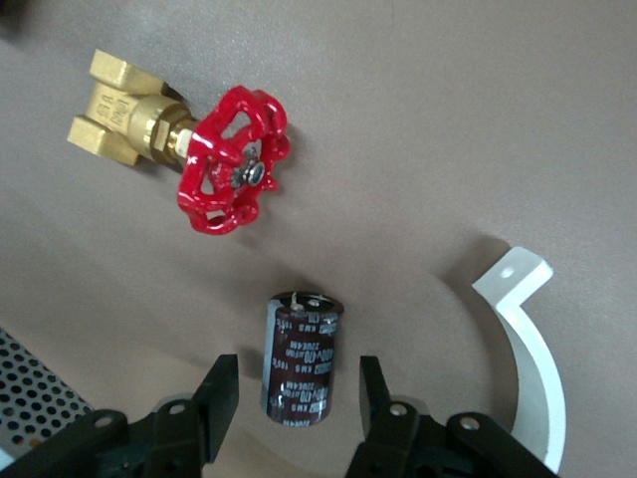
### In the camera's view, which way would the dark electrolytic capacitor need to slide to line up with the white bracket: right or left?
right

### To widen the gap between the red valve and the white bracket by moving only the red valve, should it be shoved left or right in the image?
left

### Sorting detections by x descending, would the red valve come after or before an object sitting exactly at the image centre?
after

